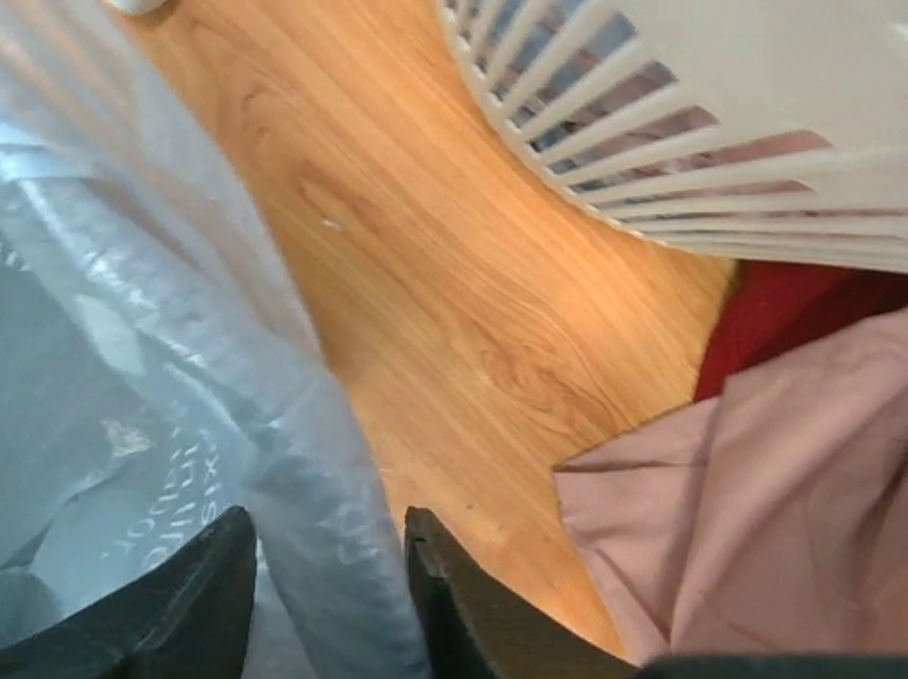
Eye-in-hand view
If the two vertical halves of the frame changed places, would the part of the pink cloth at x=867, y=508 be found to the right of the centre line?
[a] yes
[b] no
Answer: b
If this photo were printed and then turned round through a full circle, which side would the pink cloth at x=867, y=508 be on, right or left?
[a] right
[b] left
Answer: a
